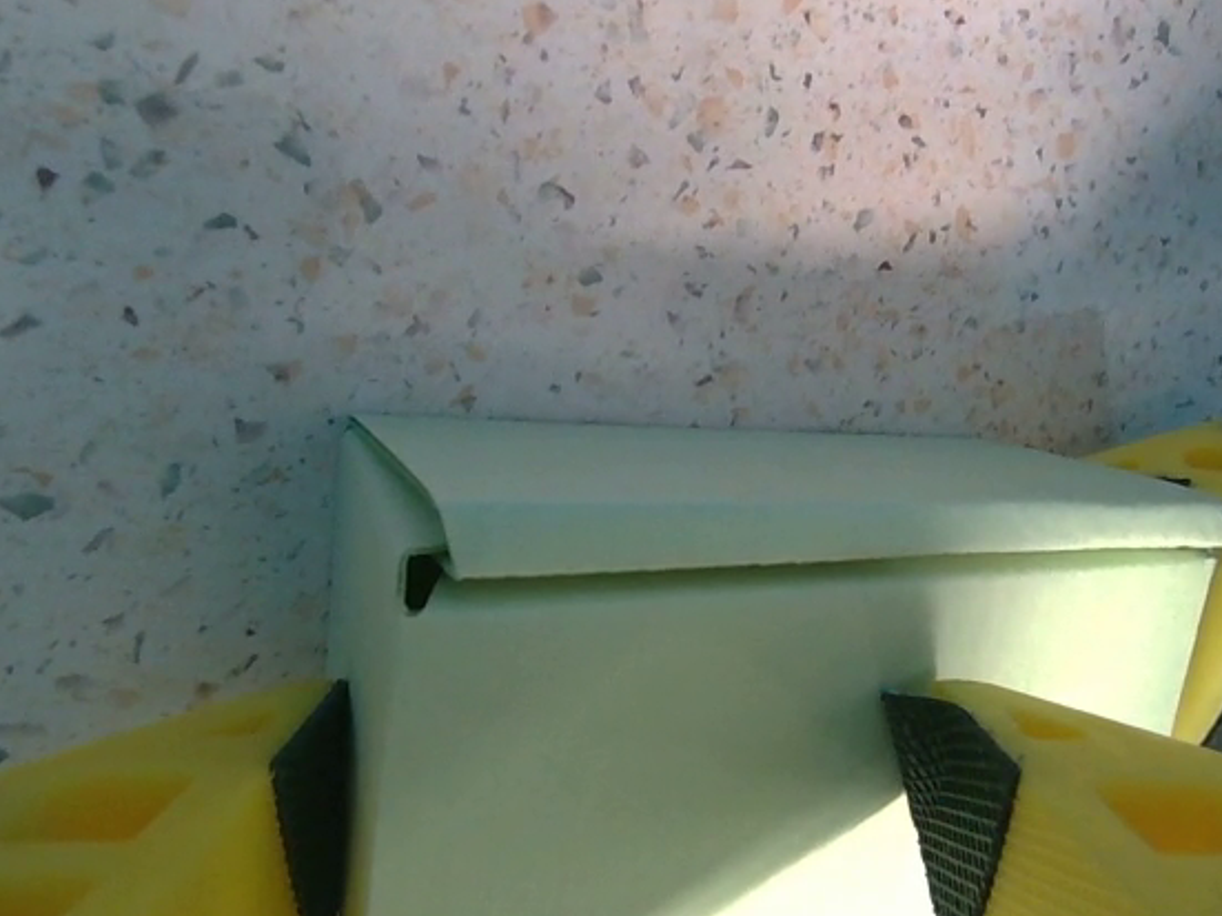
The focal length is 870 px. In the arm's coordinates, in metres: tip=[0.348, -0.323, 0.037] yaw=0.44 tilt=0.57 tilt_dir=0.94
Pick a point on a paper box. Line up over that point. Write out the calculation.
Paper box: pixel (617, 642)
Spot straight below the gripper: (641, 724)
Offset right in the image ≈ -0.009 m
Offset up in the image ≈ 0.018 m
Image right, in the arm's axes = (cos(yaw), sin(yaw)) = (cos(0.44), sin(0.44)) = (0.905, 0.426)
Image up, in the arm's axes = (-sin(yaw), cos(yaw)) = (-0.426, 0.905)
Move = offset right × image right + offset up × image up = -0.009 × (0.905, 0.426) + 0.018 × (-0.426, 0.905) = (-0.016, 0.012) m
New position = tip + move = (0.348, -0.323) + (-0.016, 0.012) = (0.332, -0.311) m
Length of the move = √((-0.016)² + 0.012²) = 0.02000 m
Lined up to begin with (within 0.02 m)? 0.02000 ≥ 0.02, so no
